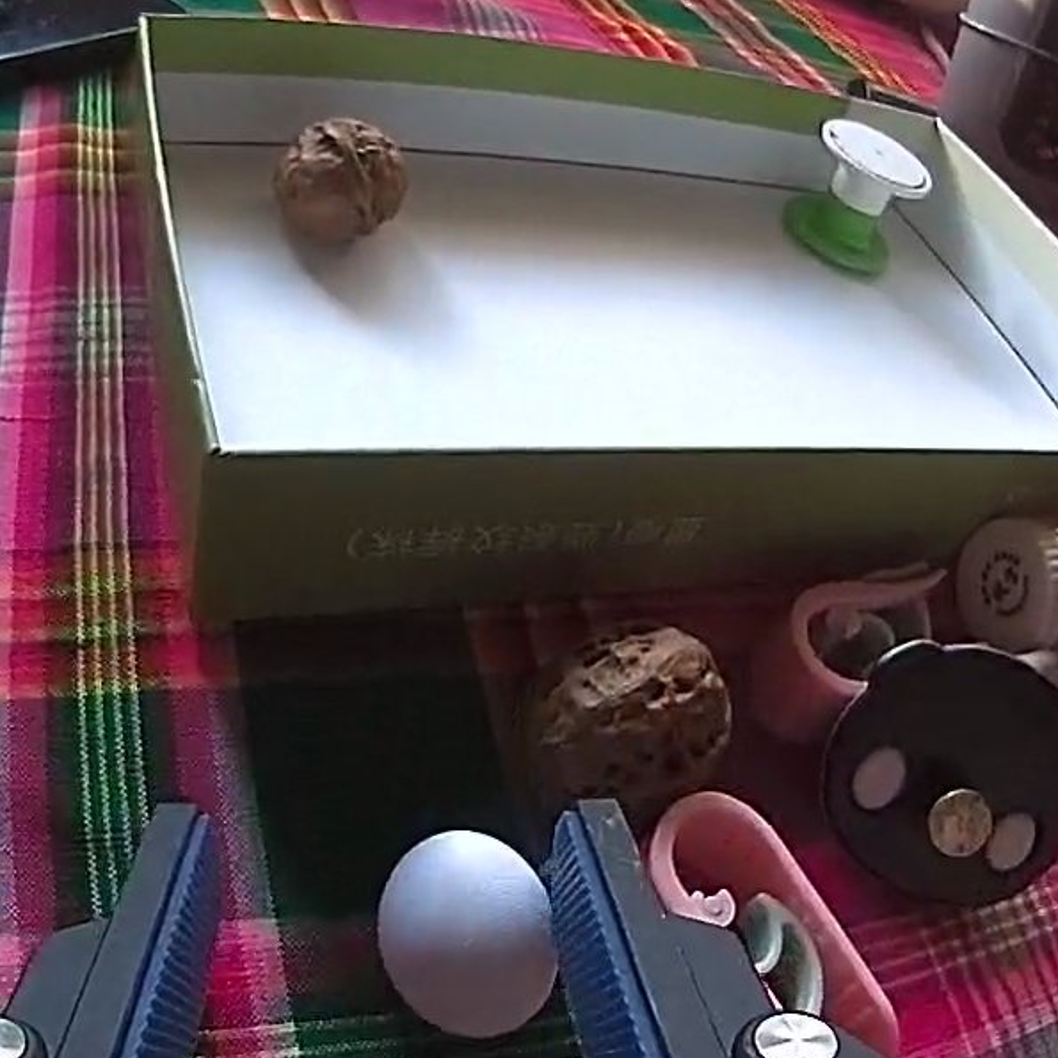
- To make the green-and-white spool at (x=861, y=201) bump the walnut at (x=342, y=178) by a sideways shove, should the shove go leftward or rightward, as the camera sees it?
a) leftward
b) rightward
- a) leftward
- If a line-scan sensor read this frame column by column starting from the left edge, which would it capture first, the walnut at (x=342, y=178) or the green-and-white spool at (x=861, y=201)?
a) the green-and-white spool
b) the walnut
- b) the walnut
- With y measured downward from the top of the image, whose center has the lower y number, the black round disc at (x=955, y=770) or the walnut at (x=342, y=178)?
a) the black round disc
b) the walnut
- b) the walnut
